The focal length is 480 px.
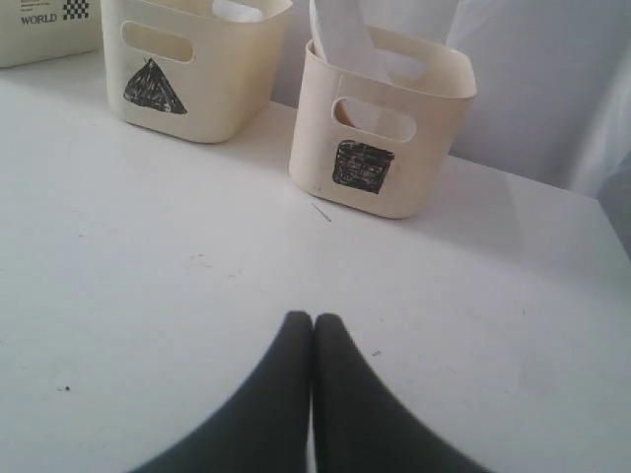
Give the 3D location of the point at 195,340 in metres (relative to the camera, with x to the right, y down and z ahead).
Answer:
(-0.082, 0.086, 0.336)

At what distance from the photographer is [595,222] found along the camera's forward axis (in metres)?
0.619

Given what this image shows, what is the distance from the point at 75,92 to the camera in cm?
63.5

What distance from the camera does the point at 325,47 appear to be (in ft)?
1.490

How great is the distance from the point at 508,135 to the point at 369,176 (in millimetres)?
352

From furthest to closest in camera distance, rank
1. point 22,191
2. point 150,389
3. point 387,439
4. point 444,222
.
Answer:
point 444,222
point 22,191
point 150,389
point 387,439

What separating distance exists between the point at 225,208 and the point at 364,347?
0.202 m

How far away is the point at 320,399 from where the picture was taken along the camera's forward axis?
89mm

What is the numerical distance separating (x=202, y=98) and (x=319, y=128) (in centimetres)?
15.5

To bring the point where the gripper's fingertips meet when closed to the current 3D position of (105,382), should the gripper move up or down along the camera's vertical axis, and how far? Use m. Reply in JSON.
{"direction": "down", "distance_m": 0.069}

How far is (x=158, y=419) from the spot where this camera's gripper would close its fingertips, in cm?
20.6

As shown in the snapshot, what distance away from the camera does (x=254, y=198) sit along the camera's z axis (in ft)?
1.664

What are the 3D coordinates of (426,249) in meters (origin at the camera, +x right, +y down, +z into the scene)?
(0.113, 0.035, 0.490)

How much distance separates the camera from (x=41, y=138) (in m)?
0.517

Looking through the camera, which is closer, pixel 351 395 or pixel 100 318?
pixel 351 395

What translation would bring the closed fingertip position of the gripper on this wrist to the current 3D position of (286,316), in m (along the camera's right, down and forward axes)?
(-0.020, 0.044, 0.244)

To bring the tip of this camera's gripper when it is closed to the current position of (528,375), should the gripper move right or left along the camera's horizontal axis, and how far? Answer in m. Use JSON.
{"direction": "right", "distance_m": 0.162}

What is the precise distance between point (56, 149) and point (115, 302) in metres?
0.237

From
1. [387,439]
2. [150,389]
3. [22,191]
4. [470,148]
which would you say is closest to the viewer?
[387,439]

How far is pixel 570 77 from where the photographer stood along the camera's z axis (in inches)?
26.55

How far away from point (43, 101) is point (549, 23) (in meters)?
0.651

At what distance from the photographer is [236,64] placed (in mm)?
530

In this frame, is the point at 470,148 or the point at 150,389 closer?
the point at 150,389

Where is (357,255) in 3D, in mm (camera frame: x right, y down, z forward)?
(40, 38, 453)

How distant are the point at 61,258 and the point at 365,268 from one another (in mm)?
248

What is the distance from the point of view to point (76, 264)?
374 mm

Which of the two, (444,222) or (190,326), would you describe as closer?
(190,326)
